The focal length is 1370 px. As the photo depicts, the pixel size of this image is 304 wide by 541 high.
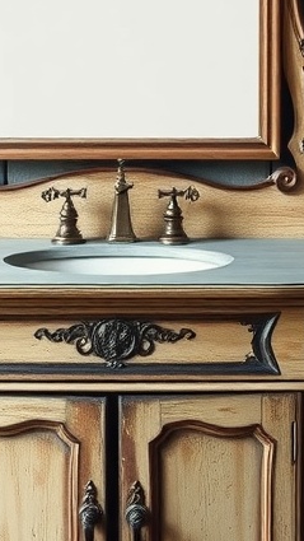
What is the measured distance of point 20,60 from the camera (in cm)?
308

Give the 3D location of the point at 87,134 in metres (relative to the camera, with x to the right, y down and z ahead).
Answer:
(-0.15, -0.31, 3.10)

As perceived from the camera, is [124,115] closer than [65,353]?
No

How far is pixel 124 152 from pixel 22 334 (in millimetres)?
623

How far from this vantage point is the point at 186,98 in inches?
122

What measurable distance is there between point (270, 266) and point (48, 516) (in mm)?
650

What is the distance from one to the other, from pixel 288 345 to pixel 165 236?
48 cm

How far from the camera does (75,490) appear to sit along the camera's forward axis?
8.77 feet

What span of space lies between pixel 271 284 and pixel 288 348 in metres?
0.14

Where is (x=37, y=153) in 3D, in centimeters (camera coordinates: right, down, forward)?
(-26, -26, 308)

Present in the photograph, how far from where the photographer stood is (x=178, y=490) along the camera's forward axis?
268 cm

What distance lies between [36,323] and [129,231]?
1.56 feet

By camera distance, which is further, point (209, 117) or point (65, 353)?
point (209, 117)

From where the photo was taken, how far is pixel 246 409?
2.66 meters

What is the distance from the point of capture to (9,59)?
121 inches

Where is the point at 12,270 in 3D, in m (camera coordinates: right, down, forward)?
(-0.27, 0.00, 2.70)

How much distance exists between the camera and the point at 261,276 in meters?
2.65

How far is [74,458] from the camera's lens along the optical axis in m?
2.66

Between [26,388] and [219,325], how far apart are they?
1.27 feet

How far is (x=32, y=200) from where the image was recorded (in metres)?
3.09
